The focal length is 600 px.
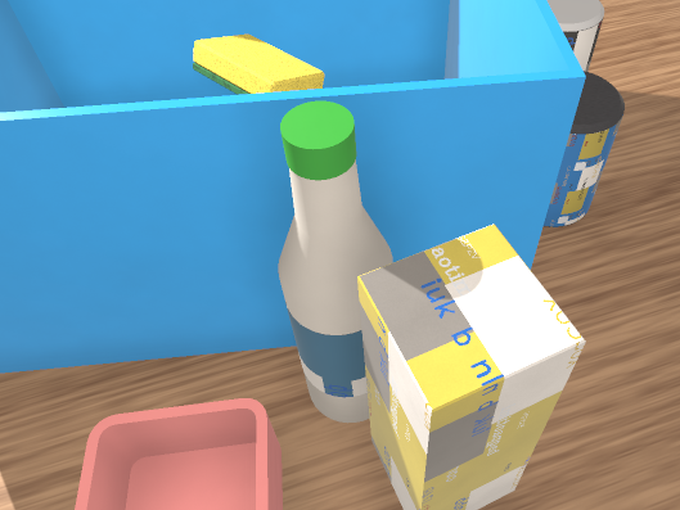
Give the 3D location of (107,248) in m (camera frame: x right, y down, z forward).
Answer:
(-0.130, -0.004, 0.349)

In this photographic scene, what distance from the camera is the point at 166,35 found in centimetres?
56.8

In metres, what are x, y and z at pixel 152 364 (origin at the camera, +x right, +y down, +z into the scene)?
(-0.134, 0.078, 0.447)

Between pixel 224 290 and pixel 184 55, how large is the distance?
11.87 inches

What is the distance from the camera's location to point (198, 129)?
0.932 ft

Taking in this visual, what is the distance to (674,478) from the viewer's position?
14.44 inches

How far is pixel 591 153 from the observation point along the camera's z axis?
1.402 ft

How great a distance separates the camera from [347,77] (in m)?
0.611

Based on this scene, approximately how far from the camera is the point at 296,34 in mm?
571

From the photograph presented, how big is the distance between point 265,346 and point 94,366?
0.123 m

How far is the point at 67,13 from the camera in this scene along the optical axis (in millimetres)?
548

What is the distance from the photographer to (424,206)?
0.333 meters

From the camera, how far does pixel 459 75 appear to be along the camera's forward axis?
534 mm

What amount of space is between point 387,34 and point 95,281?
1.180 ft

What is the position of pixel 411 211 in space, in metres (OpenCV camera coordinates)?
(0.041, -0.025, 0.336)
